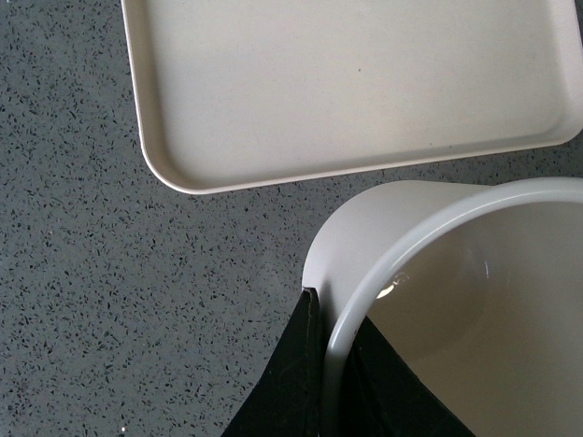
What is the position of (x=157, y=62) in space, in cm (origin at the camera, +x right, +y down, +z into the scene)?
(-8.3, -9.7, 23.1)

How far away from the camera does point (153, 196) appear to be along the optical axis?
225 mm

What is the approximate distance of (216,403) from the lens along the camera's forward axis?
222mm

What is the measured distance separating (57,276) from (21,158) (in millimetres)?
73

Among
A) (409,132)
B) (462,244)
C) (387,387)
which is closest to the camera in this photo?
(387,387)

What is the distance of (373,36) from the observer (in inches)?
9.84

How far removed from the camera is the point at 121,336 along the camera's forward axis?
0.217 metres

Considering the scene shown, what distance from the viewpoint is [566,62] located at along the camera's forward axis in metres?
0.268

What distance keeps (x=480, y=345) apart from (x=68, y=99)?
257mm

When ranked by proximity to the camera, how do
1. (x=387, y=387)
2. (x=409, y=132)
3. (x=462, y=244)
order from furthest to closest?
1. (x=409, y=132)
2. (x=462, y=244)
3. (x=387, y=387)

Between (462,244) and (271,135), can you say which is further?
(271,135)

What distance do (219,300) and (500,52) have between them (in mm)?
256

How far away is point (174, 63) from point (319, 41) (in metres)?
0.095

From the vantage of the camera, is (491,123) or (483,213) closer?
(483,213)

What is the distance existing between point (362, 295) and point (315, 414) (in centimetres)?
2.3

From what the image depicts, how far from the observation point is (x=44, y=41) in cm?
22.3

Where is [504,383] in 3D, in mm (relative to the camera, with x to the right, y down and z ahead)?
(80, 62, 139)

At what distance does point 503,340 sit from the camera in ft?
0.488

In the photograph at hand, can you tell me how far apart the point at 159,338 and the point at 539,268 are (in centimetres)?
19.7

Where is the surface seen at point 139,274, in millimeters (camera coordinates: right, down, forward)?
(-91, 33, 220)

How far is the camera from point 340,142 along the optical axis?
242mm

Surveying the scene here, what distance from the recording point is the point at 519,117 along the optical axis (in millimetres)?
261
